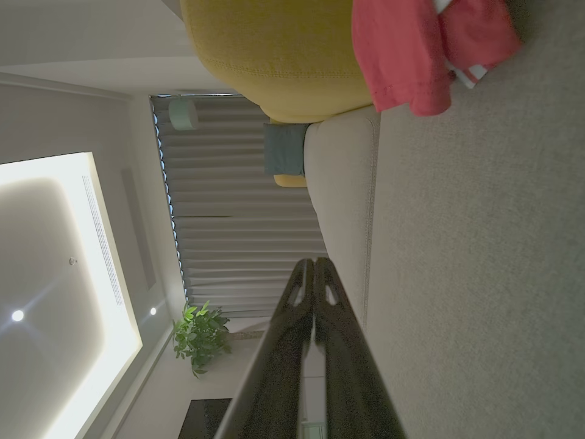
In this image, the depth of the garment at column 409, row 49 is roughly 17 centimeters.
Checking point column 132, row 119 against point column 272, row 169, the one with less depth is point column 272, row 169.
Point column 22, row 60 appears at a camera distance of 178 centimeters.
From point column 132, row 119 to the garment at column 409, row 49 it is 402 centimeters.
